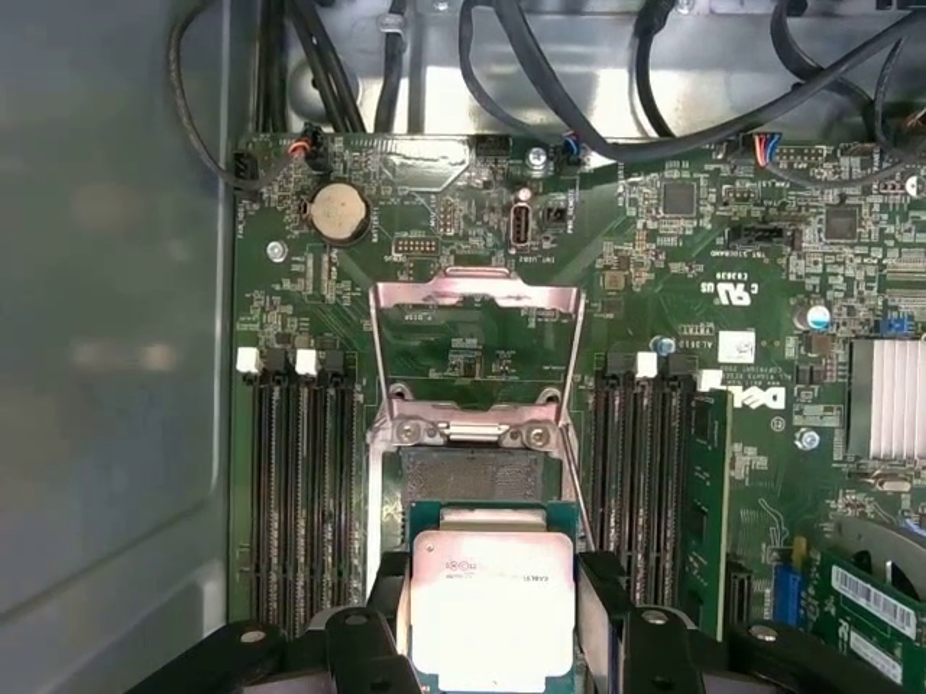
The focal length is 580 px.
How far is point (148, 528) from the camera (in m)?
0.168
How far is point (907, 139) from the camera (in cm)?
20.0
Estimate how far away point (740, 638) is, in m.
0.104
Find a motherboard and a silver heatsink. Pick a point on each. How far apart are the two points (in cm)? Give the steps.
Motherboard: pixel (715, 317), depth ~ 20.8 cm
Silver heatsink: pixel (889, 367), depth ~ 19.9 cm
Difference in the image plane ~ 6.0 cm
Depth difference = 20.8 - 19.9 = 0.9 cm
Straight-line distance = sqrt(difference in the image plane**2 + depth difference**2) = sqrt(6.0**2 + 0.9**2) = 6.1 cm
